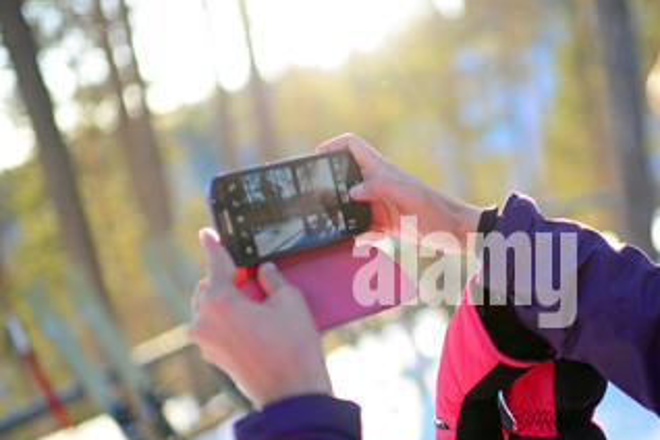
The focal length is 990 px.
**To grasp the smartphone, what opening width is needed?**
7.7cm

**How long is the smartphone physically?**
13.0cm

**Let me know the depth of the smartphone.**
83.8cm

